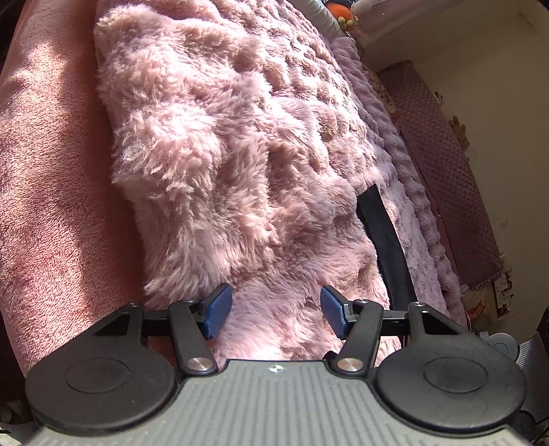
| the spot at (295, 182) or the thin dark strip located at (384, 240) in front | spot at (295, 182) |
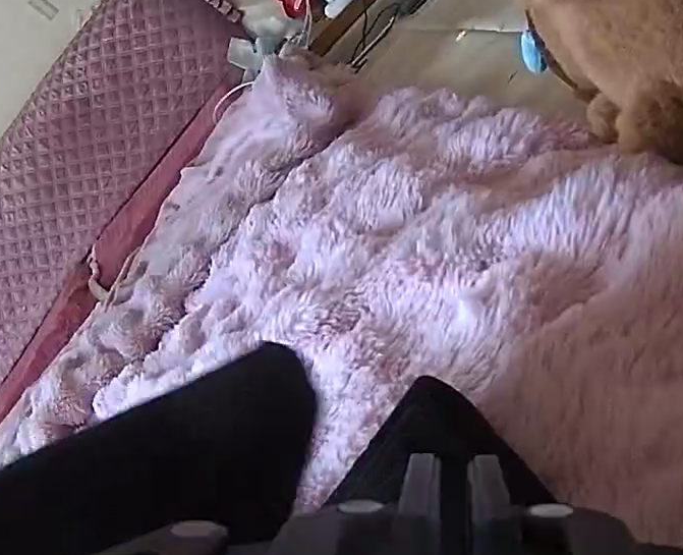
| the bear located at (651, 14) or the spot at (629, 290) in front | spot at (629, 290) |
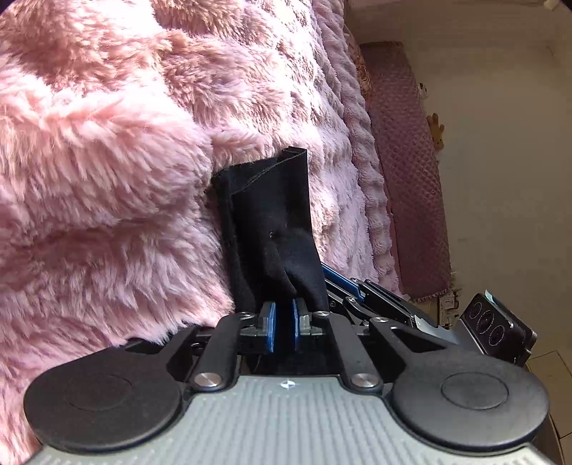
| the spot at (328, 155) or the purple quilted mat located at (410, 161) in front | spot at (328, 155) |
